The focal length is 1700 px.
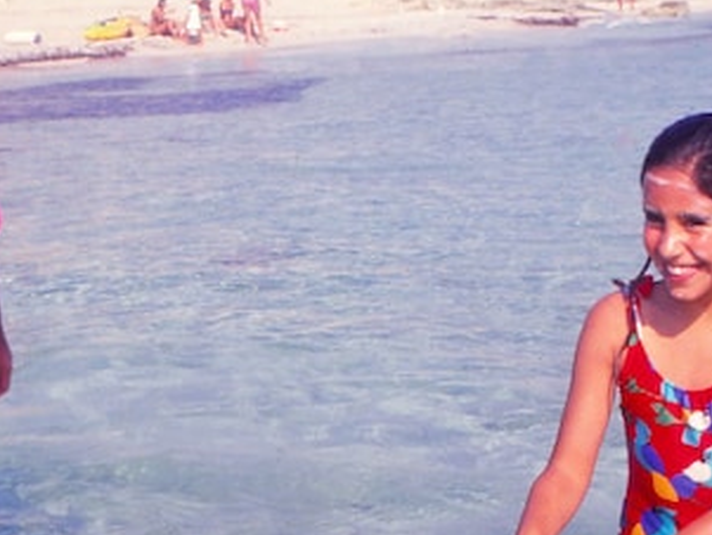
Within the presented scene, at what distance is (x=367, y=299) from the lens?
785 cm

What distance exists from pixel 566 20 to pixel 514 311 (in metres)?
27.0

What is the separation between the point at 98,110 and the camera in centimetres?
1717

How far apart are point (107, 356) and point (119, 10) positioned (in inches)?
990

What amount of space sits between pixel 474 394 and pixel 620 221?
3865mm

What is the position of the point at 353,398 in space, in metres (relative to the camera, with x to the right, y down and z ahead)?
(-0.01, 0.48, 6.20)

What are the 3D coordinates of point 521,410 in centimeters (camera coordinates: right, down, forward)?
(58, 50, 600)

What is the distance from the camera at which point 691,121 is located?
3124mm

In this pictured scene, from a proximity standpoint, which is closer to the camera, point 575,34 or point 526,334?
point 526,334

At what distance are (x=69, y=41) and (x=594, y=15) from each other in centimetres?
1494

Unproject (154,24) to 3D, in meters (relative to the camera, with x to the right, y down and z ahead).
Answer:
(-3.29, -3.97, 27.85)

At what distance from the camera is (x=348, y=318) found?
7.47 metres

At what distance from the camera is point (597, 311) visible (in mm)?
3316

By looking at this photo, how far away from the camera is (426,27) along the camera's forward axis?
105 feet

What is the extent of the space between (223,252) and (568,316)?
2259 millimetres

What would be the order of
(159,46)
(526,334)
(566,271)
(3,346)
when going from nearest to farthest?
(3,346) → (526,334) → (566,271) → (159,46)

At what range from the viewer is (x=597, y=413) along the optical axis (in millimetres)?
3218

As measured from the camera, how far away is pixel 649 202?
3.11m

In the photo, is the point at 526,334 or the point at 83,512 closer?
the point at 83,512

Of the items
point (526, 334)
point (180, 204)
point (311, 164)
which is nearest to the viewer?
point (526, 334)

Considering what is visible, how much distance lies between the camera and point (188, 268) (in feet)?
28.1

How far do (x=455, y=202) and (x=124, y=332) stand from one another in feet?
12.5

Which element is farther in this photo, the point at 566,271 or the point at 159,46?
the point at 159,46
